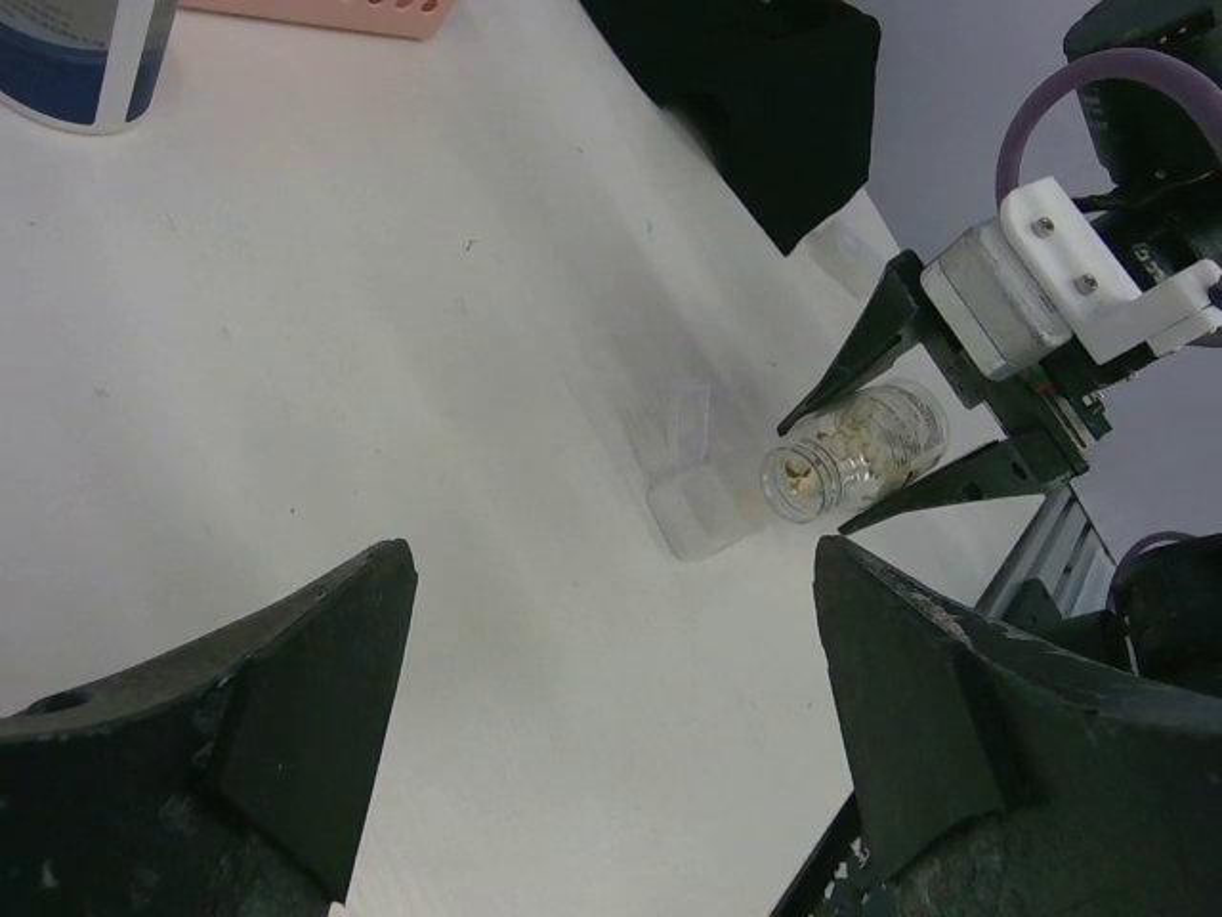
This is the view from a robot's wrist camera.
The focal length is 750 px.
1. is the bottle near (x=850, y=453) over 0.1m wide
no
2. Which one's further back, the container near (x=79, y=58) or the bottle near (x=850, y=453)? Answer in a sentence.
Out of the container near (x=79, y=58) and the bottle near (x=850, y=453), the one further from the camera is the bottle.
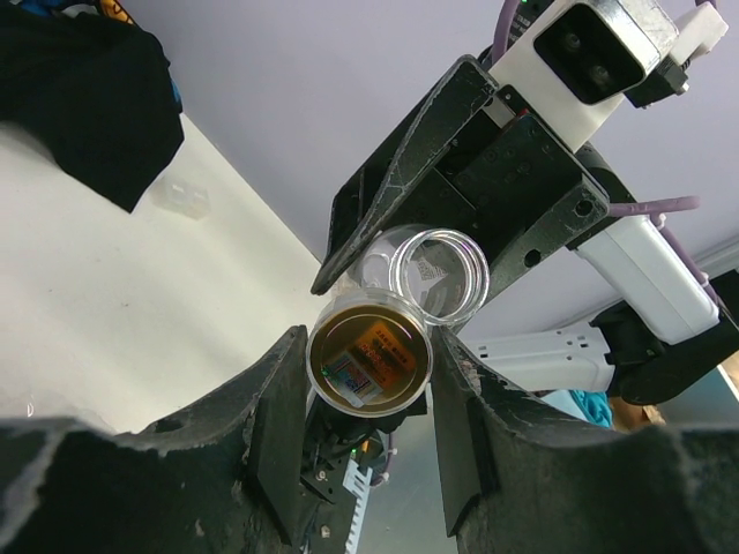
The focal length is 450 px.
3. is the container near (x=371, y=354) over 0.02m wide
yes
